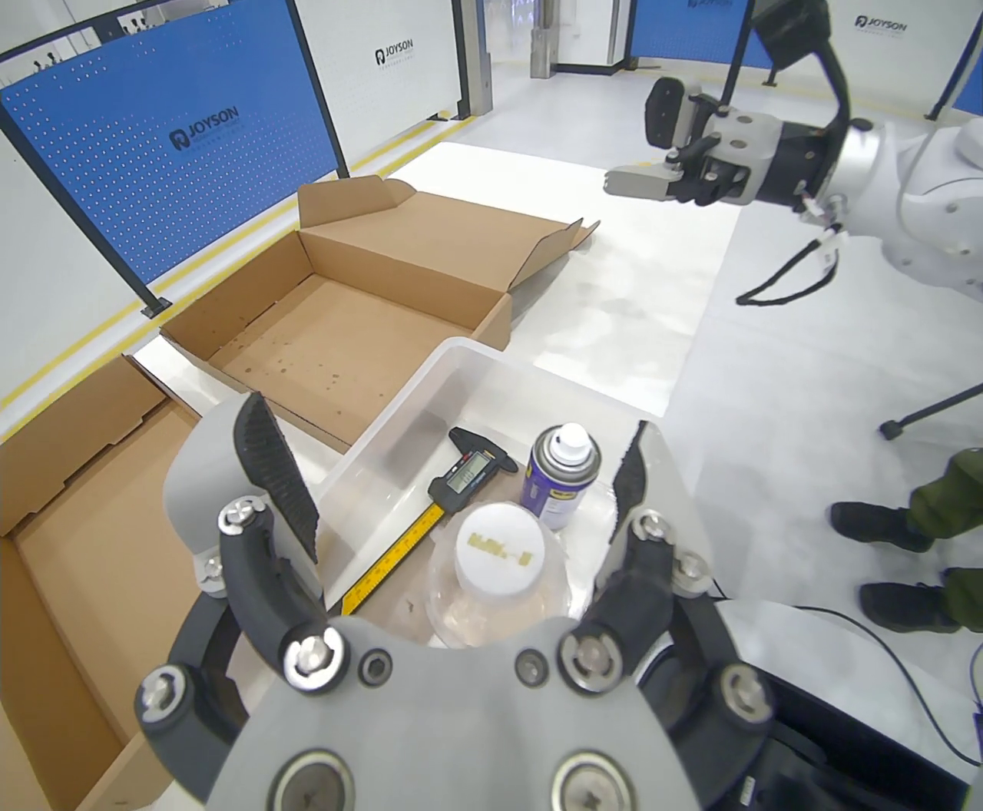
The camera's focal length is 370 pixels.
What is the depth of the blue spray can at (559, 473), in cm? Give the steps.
Physical span ≈ 4.0 cm
Endpoints: (530, 454), (586, 490)
Span in pixels = sqrt((586 - 530)^2 + (490 - 454)^2) = 67 px
Distance from the camera = focal length * physical span / span in pixels = 370 * 4.0 / 67 = 22.1 cm
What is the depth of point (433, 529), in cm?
30.3
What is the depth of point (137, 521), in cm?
32.7
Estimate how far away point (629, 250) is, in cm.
51.0
